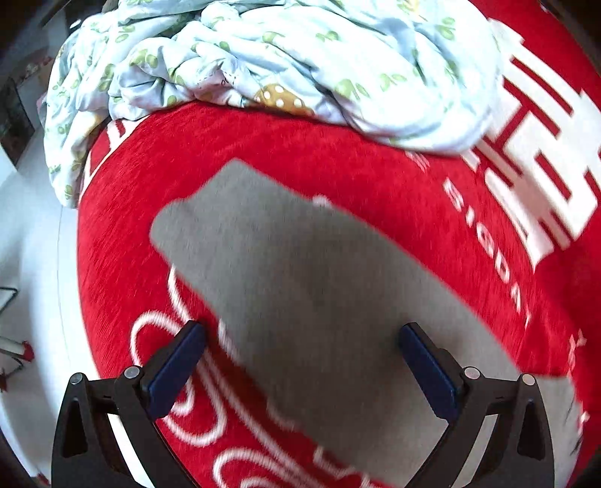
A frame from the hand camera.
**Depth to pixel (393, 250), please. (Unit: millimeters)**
134 mm

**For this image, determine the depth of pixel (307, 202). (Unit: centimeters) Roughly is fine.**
14 cm

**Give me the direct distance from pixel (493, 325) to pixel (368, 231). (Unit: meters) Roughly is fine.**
0.12 m

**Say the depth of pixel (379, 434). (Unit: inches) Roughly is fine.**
4 in

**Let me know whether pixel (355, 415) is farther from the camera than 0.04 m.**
Yes

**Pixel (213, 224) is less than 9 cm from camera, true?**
No

